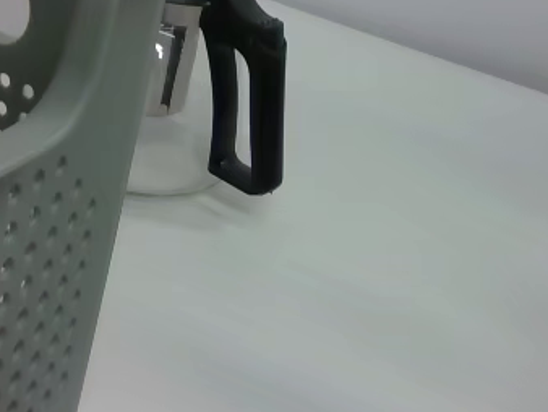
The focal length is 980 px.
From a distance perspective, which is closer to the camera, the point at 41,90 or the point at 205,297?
the point at 41,90

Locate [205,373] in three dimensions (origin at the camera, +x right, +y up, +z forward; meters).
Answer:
(-0.029, -0.070, 0.407)

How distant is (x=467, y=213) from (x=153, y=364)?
266mm

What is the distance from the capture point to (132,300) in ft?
1.45

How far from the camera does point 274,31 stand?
480 millimetres

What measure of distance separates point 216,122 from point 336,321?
125mm

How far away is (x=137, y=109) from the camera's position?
0.28m

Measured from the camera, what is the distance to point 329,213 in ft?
1.84

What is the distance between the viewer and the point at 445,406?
42.5cm

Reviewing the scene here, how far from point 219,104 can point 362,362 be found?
15.5cm

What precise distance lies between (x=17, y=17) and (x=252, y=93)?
0.23m

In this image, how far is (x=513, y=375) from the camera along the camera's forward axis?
45.8cm

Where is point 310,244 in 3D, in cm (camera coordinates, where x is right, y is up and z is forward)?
(1.9, -2.0, 52.3)

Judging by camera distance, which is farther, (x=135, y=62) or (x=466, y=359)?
(x=466, y=359)

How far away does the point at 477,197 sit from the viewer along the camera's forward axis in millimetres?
623

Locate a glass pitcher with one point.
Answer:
(182, 83)

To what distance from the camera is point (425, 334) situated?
471 millimetres

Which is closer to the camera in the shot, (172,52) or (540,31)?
(172,52)
